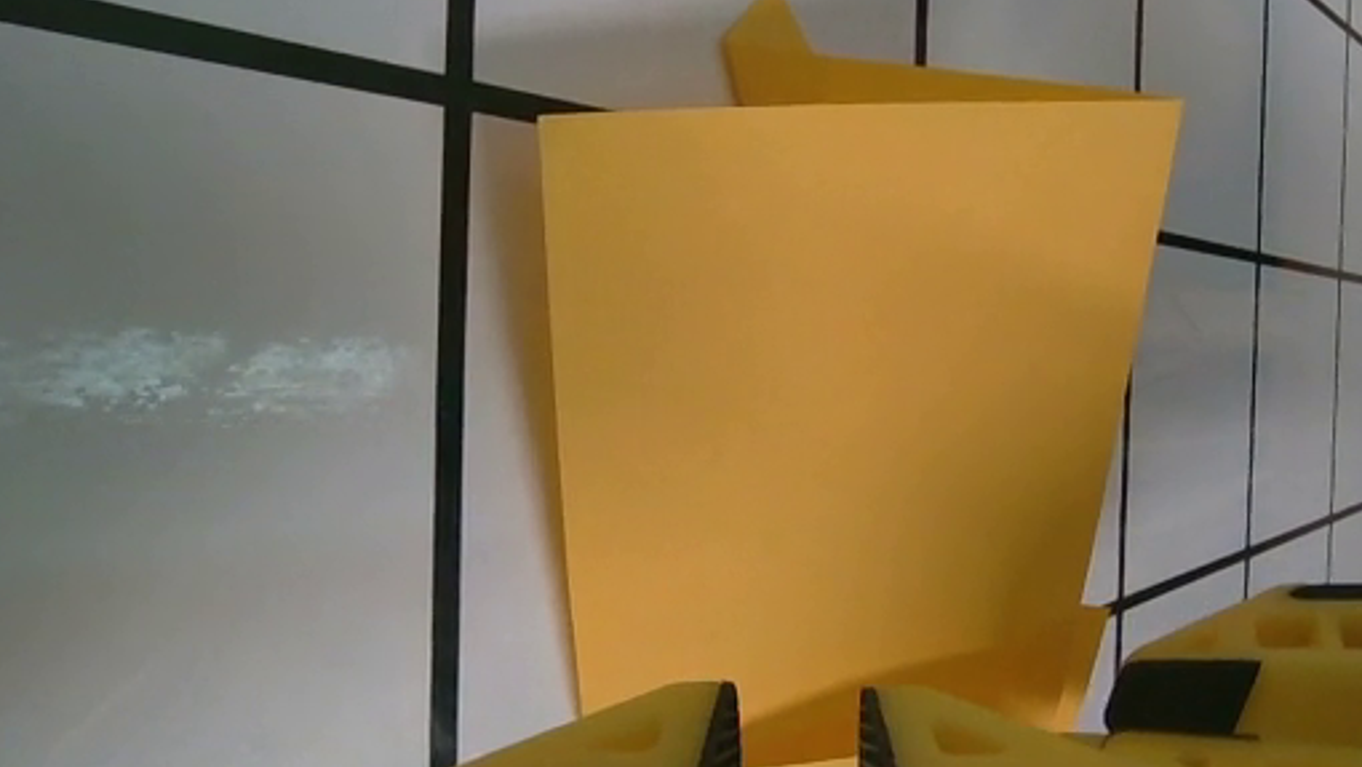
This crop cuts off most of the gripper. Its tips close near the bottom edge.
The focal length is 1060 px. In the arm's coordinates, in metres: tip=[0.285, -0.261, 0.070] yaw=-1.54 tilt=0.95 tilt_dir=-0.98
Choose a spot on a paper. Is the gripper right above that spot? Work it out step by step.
Paper: at (847, 300)
Spot straight below the gripper: (432, 614)
Gap right in the picture: about 0.048 m
Gap up in the picture: about 0.040 m
Picture right, in the arm's axes = (cos(yaw), sin(yaw)) = (cos(-1.54), sin(-1.54)) = (0.031, -1.000)
Picture up, in the arm's axes = (-sin(yaw), cos(yaw)) = (1.000, 0.031)
Move = gap right * picture right + gap up * picture up = 0.048 * (0.031, -1.000) + 0.040 * (1.000, 0.031) = (0.041, -0.047) m
Goal = tip + move = (0.285, -0.261) + (0.041, -0.047) = (0.326, -0.308) m
Distance to move = sqrt(0.041^2 + (-0.047)^2) = 0.062 m
Lined up (within 0.02 m)? 0.062 >= 0.02, so no
